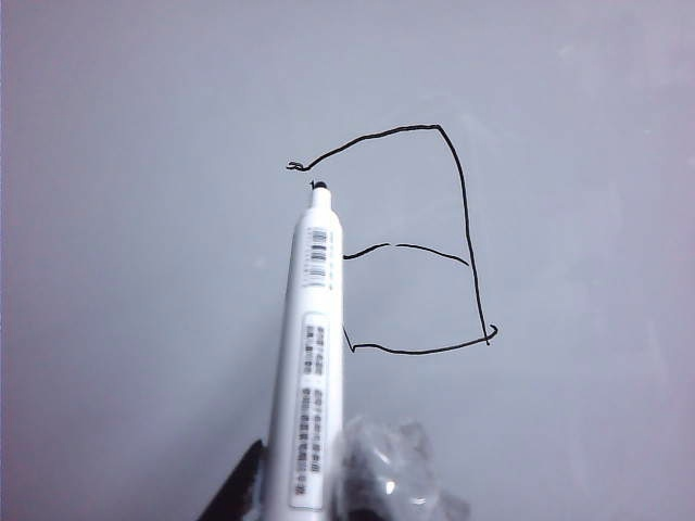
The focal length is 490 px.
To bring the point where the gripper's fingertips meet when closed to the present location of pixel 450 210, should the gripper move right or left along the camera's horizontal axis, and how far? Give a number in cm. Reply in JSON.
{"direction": "right", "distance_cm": 6.7}

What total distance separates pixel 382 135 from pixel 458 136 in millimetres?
45

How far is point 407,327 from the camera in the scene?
0.333 meters

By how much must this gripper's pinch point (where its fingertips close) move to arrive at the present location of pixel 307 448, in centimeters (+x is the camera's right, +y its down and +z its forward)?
(0.0, 0.1, 0.2)

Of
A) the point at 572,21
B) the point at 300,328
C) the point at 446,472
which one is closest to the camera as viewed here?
the point at 300,328

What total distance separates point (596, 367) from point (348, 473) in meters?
0.267

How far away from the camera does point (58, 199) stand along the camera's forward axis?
379mm

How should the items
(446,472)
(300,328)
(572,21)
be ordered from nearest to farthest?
1. (300,328)
2. (572,21)
3. (446,472)

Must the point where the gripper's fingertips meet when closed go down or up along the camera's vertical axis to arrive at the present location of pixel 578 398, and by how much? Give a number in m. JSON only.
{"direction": "down", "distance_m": 0.052}

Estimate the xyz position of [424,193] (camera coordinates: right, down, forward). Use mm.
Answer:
(43, -40, 300)

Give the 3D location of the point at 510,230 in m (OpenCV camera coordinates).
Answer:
(0.093, -0.017, 0.293)

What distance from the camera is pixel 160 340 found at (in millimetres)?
386

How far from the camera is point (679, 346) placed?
11.28 inches

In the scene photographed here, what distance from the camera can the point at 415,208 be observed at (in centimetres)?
30.5

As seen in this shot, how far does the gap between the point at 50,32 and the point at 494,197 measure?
1.036 ft

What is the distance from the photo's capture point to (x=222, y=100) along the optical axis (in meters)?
0.317

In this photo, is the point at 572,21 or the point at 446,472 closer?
the point at 572,21

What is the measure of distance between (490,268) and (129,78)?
0.267m

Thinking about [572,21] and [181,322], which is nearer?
[572,21]

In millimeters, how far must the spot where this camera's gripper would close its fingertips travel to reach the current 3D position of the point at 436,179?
225

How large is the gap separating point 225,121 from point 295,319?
239mm

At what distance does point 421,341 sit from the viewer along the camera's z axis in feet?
1.095

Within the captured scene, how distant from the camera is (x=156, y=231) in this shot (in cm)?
36.6

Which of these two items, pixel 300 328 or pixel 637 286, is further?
pixel 637 286

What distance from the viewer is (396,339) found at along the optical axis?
33.9 cm

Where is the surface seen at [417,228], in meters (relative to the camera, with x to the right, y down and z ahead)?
(0.040, -0.019, 0.309)

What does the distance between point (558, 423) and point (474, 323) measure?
8.7 cm
